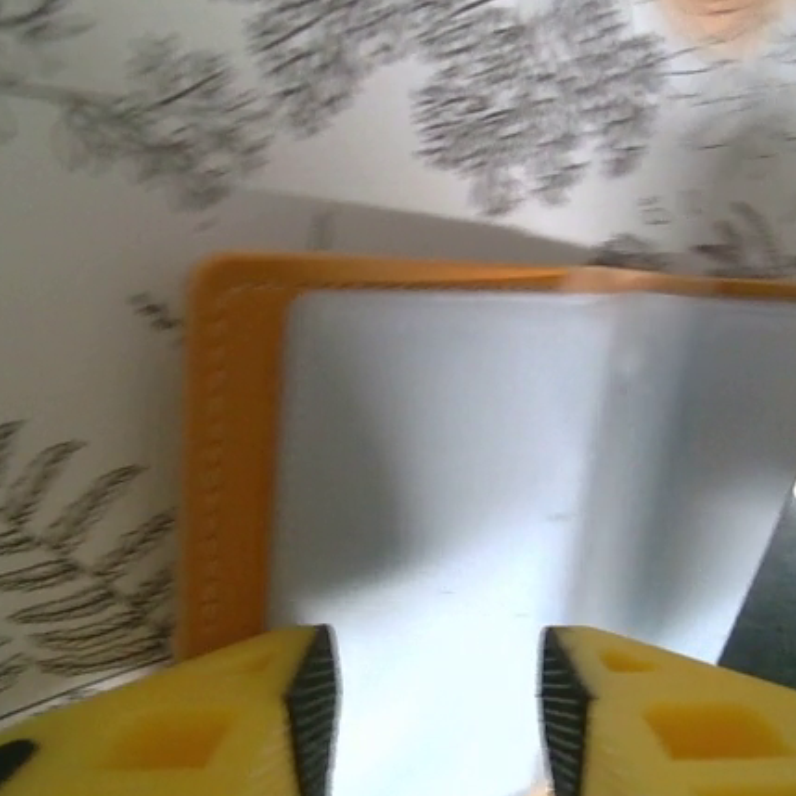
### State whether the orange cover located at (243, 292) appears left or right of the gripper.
left

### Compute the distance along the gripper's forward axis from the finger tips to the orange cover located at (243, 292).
0.6 in

